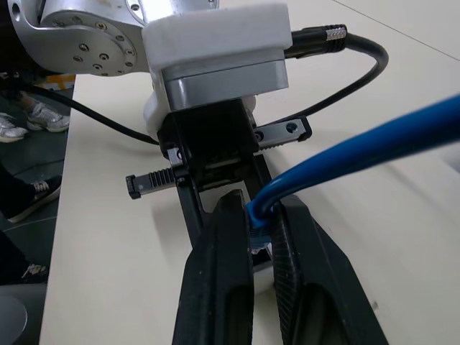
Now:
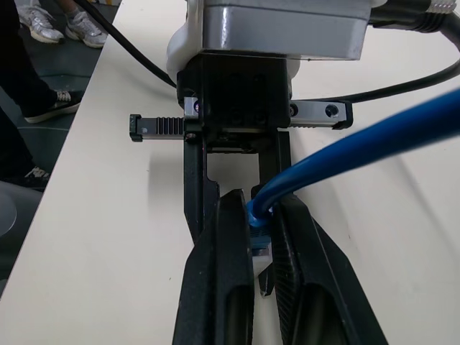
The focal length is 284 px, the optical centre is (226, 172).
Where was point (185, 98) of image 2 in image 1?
[168, 151]
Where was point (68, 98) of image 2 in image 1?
[46, 187]
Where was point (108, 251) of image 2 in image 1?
[140, 303]
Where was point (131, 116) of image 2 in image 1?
[127, 177]
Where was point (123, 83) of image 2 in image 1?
[107, 154]
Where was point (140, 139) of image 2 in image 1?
[139, 196]
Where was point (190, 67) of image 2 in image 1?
[166, 124]
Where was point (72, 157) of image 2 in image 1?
[81, 232]
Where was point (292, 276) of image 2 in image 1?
on the gripper
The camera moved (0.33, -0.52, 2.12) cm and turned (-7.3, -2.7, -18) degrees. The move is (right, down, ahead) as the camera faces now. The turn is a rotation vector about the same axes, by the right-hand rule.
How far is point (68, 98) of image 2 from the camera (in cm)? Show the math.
Same point in image 1: (46, 187)
Lens distortion: small
Without the rotation = (46, 187) rotated by (7.3, 2.7, 18) degrees = (71, 98)
Parallax in x = 71 − 68 = 3 px, too small to triangulate
Depth by eye ≈ 113.7 cm
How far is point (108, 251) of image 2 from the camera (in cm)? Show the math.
Same point in image 1: (140, 303)
Lens distortion: small
Without the rotation = (140, 303) rotated by (7.3, 2.7, 18) degrees = (129, 232)
Parallax in x = 129 − 108 = 21 px
Pixels from centre = 129 − 226 = -97 px
Depth = (focal length × move right − pixels from centre × move ahead) / parallax = (284 × 0.33 − (-97) × 2.12) / 21 = (93.72 − (-205.64)) / 21 = 299.36 / 21 = 14.3 cm
